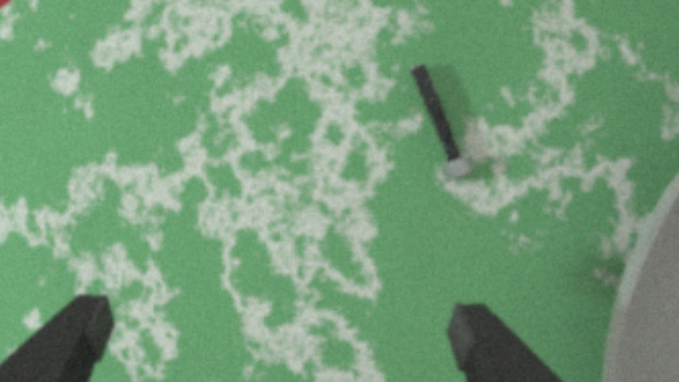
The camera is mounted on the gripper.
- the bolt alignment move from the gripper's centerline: right 0.065 m and up 0.027 m
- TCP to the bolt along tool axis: 0.082 m
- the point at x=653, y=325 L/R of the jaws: right
